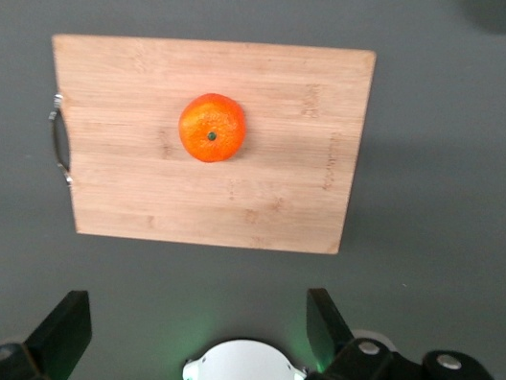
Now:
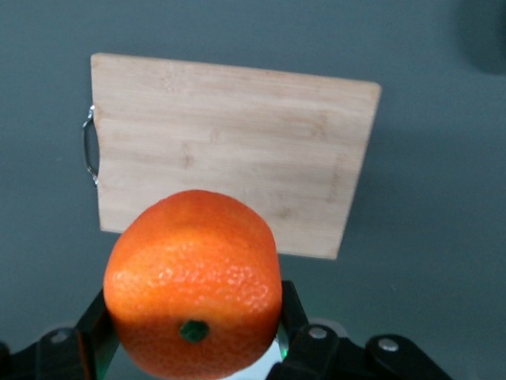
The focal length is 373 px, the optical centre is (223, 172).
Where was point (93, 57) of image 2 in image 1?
[55, 38]
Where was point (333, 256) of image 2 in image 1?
[334, 250]
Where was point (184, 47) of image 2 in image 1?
[154, 22]
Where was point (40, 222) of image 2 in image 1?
[12, 227]
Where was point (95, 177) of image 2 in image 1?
[67, 173]
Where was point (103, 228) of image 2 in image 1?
[79, 231]
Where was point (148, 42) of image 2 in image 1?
[114, 19]
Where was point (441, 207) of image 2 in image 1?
[450, 189]
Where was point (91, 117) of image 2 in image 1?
[58, 106]
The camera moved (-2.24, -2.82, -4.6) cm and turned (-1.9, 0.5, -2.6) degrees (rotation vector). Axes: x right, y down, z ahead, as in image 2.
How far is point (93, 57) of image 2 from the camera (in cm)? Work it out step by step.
Same point in image 1: (55, 38)
Lens distortion: small
With the camera's turn undone = (55, 38) rotated by (1.9, -0.5, 2.6) degrees = (56, 16)
Shift in y = 16 − 57 = -41 px
Pixels from centre = 16 − 172 = -156 px
Depth = (focal length × move down − pixels from centre × move ahead) ÷ shift = (373 × (-2.82) − (-156) × (-4.6)) ÷ (-41) = (-1051.86 − 717.6) ÷ (-41) = -1769.46 ÷ (-41) = 43.2 cm
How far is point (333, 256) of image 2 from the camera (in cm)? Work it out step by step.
Same point in image 1: (334, 250)
Lens distortion: small
With the camera's turn undone = (334, 250) rotated by (1.9, -0.5, 2.6) degrees = (326, 242)
Shift in y = 242 − 256 = -14 px
Pixels from centre = 242 − 172 = 70 px
Depth = (focal length × move down − pixels from centre × move ahead) ÷ shift = (373 × (-2.82) − 70 × (-4.6)) ÷ (-14) = (-1051.86 − (-322)) ÷ (-14) = -729.86 ÷ (-14) = 52.1 cm
